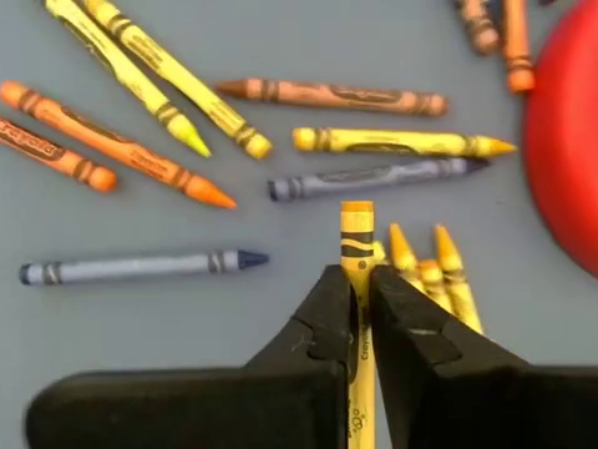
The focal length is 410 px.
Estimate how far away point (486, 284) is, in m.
0.174
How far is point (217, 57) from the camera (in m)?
0.158
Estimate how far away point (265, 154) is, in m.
0.159
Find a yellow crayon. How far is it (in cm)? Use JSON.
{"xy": [315, 139], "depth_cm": 15.7}
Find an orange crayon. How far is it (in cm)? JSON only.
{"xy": [23, 99], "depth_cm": 14.5}
